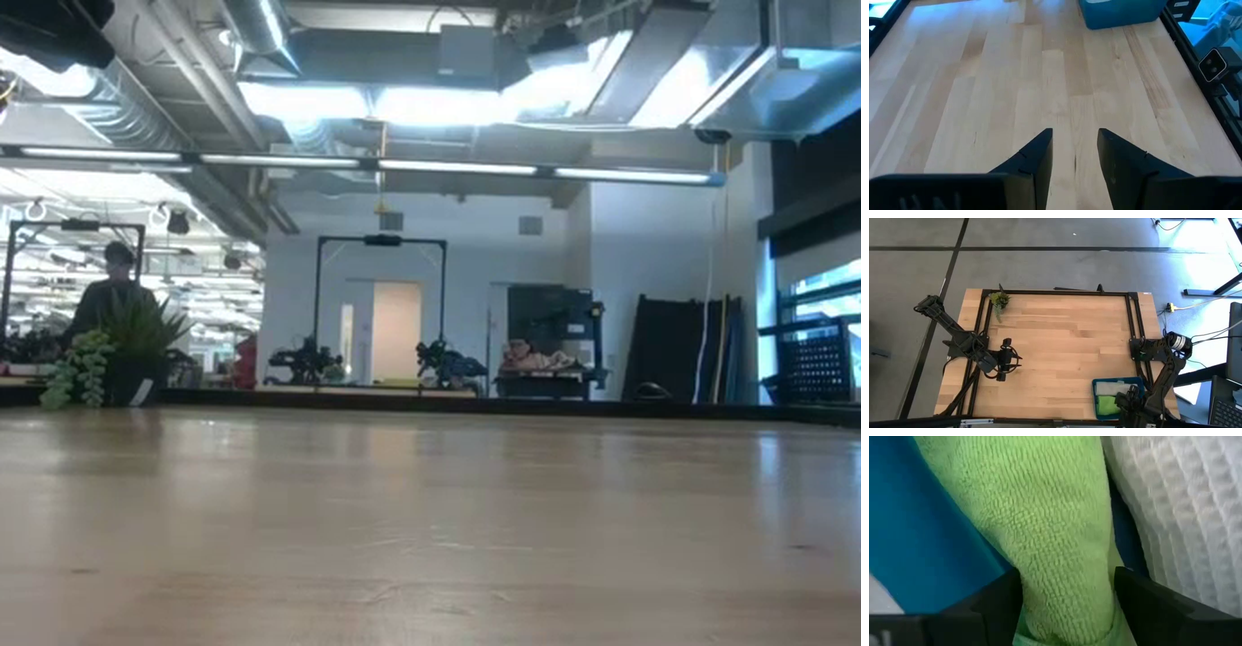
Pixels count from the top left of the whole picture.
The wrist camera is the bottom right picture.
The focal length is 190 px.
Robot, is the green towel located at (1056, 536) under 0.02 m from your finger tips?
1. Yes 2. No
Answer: 2
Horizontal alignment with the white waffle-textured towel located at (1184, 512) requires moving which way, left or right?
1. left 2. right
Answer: 2
